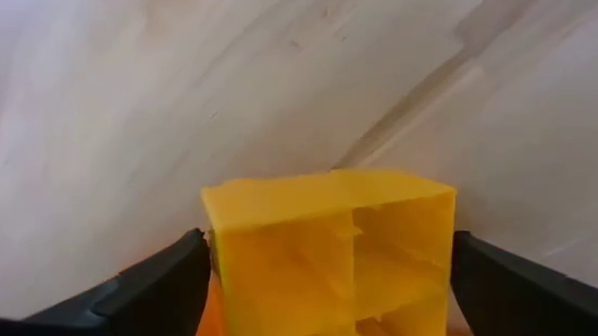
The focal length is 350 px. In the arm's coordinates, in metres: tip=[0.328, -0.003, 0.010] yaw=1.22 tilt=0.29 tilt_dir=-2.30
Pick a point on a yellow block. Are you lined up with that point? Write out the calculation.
Yellow block: at (331, 271)
Where the gripper would land: (331, 246)
Gap right in the image ≈ 0.003 m
Gap up in the image ≈ 0.001 m
Image right, in the arm's axes = (cos(yaw), sin(yaw)) = (cos(1.22), sin(1.22)) = (0.344, 0.939)
Image up, in the arm's axes = (-sin(yaw), cos(yaw)) = (-0.939, 0.344)
Move = gap right · image right + gap up · image up = 0.003 · (0.344, 0.939) + 0.001 · (-0.939, 0.344) = (0.000, 0.003) m
New position = tip + move = (0.328, -0.003) + (0.000, 0.003) = (0.328, 0.000) m
Distance to move = √(0.000² + 0.003²) = 0.003 m
Lined up (within 0.02 m)? 0.003 < 0.02, so yes
